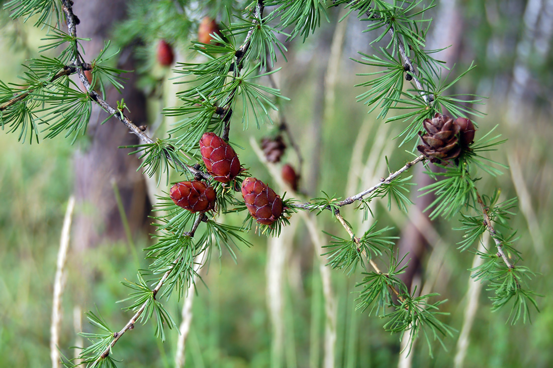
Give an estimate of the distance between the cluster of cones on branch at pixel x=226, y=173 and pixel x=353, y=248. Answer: 8.8 cm.
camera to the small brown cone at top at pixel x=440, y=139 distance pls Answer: 24.1 cm.
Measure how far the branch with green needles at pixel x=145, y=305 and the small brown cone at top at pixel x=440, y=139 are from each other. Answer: 19.2 cm.
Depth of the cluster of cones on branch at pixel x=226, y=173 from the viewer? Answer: 26.1 cm.
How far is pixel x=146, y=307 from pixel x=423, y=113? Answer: 19.8 cm.
